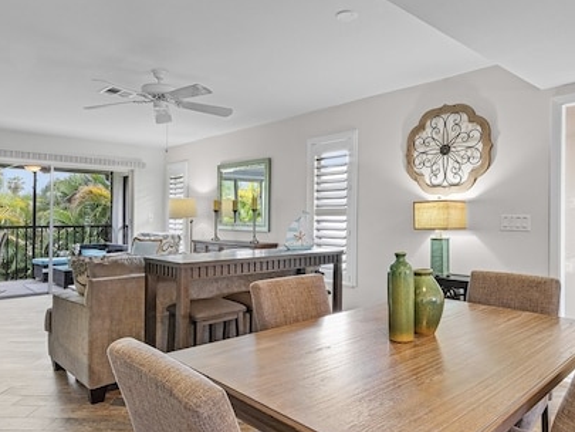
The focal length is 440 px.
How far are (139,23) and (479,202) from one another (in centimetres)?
284

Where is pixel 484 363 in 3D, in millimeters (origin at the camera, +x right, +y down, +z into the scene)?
(624, 464, 1366)

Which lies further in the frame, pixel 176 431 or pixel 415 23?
pixel 415 23

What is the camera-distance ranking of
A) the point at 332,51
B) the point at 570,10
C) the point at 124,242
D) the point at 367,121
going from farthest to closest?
the point at 124,242 → the point at 367,121 → the point at 332,51 → the point at 570,10

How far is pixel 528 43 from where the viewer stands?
2452 millimetres

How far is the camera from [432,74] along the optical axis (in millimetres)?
3748

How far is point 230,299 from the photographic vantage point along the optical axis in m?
3.65

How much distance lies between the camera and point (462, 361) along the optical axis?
1.38 meters

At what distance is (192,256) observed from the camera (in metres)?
3.16

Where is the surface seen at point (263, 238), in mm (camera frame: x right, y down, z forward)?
(-306, 289, 5770)

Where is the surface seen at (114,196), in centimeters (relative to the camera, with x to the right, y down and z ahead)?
(-325, -35, 852)

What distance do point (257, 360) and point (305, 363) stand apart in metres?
0.16

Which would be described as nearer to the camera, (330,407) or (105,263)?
(330,407)

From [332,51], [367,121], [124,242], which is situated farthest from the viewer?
[124,242]

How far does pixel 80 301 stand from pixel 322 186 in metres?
2.77

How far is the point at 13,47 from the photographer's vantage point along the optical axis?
11.0ft

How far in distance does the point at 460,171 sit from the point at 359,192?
3.57 ft

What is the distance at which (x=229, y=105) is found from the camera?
494cm

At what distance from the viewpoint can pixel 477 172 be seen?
3.59 m

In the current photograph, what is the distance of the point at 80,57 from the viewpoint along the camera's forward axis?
139 inches

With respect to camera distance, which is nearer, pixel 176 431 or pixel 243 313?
pixel 176 431

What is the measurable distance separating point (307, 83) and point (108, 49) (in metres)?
1.66

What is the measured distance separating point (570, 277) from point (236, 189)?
4.19 metres
